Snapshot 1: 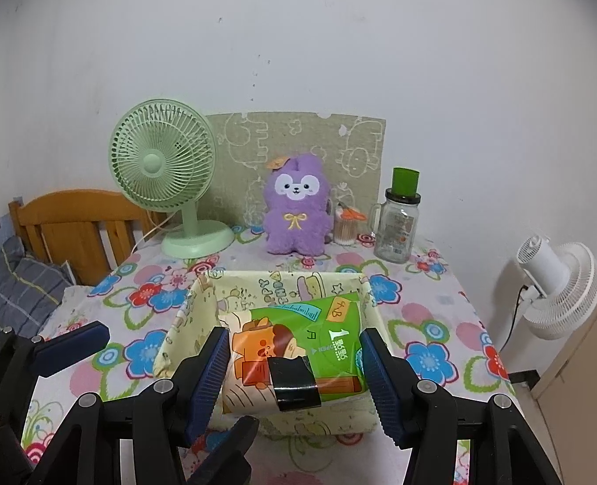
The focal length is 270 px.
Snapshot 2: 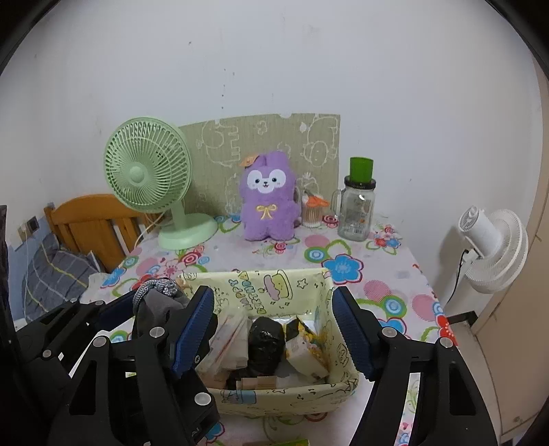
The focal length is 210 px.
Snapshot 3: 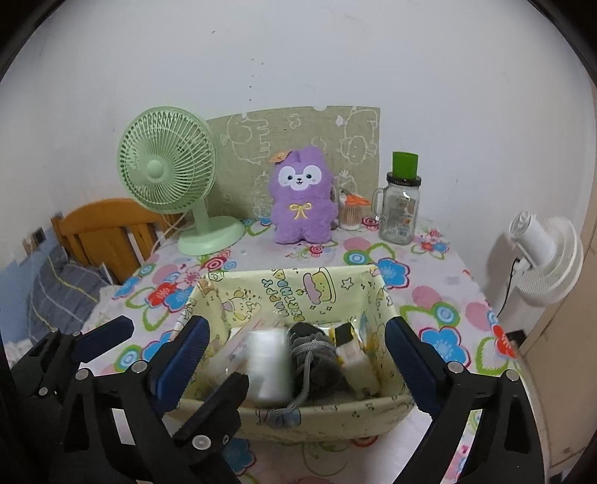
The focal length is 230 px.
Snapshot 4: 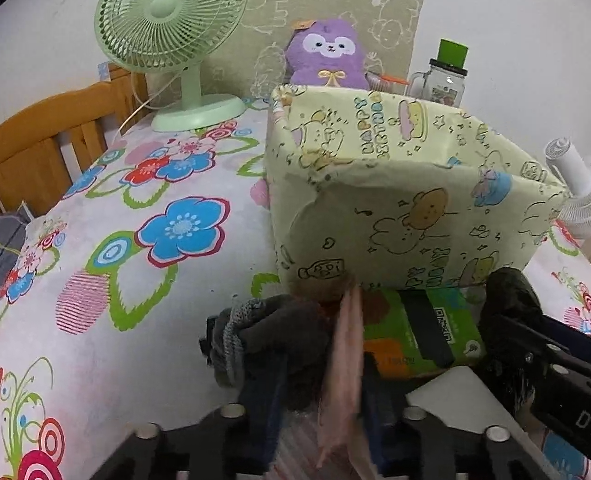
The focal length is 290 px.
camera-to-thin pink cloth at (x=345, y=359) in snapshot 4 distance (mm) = 98
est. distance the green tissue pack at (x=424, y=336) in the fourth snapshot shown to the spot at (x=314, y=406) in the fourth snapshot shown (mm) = 68
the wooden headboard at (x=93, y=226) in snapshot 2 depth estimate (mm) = 689
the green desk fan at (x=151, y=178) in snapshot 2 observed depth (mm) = 357
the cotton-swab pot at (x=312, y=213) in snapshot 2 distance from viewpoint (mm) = 518
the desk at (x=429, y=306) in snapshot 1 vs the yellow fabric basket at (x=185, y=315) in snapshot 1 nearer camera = yellow fabric basket
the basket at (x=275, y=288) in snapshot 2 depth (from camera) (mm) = 262
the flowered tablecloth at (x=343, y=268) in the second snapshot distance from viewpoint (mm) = 397
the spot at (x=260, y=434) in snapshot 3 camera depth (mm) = 140
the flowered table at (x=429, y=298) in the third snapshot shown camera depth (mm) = 314
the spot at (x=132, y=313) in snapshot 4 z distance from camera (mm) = 166
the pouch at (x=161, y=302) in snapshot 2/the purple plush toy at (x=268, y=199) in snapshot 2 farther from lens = purple plush toy
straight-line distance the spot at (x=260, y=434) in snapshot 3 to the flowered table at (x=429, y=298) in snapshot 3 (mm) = 304
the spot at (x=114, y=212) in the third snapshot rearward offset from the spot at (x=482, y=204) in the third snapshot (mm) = 124
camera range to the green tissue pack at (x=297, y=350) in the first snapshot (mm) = 112
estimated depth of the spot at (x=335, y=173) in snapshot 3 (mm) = 535
